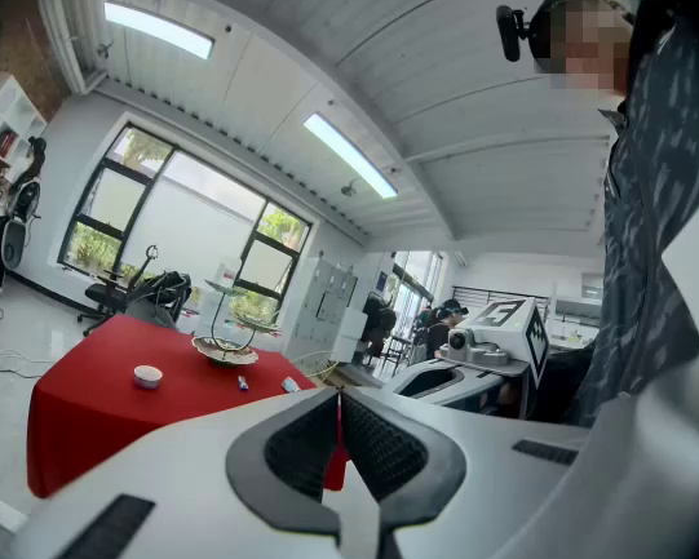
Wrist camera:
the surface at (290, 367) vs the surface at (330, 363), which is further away surface at (330, 363)
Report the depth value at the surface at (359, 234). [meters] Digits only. 4.06
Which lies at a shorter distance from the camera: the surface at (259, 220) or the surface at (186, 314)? surface at (186, 314)
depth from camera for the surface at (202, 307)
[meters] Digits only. 2.16
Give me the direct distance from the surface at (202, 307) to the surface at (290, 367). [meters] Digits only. 2.10
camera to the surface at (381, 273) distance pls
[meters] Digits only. 4.73
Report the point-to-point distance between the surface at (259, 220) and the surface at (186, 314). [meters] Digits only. 1.88
